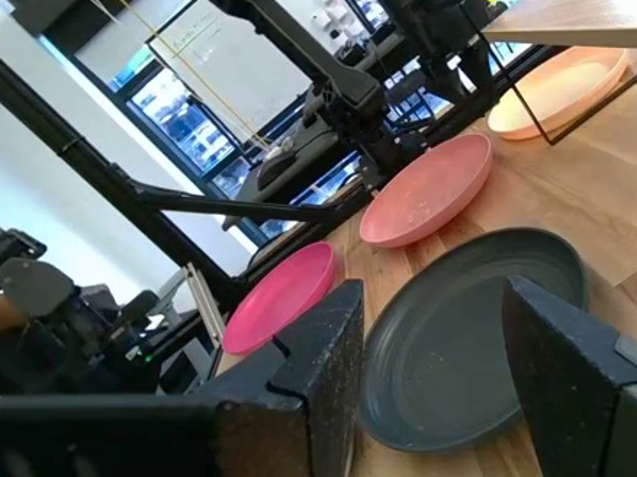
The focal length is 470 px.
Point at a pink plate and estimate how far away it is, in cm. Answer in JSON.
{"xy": [436, 186], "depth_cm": 64.0}
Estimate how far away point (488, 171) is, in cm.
53.7
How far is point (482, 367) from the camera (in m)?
0.327
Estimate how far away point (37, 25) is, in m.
2.828
